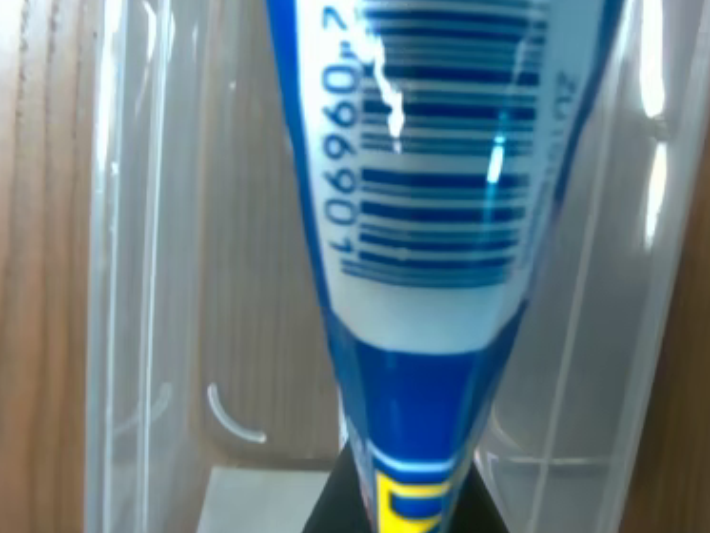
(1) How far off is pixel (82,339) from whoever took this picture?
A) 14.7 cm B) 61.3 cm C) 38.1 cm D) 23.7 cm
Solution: D
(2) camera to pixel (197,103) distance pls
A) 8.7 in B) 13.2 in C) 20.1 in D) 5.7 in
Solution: A
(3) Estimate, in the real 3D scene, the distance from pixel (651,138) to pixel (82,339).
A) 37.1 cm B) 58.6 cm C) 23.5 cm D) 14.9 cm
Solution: C
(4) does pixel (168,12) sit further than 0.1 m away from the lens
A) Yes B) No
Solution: A
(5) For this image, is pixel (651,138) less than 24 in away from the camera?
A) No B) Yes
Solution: B
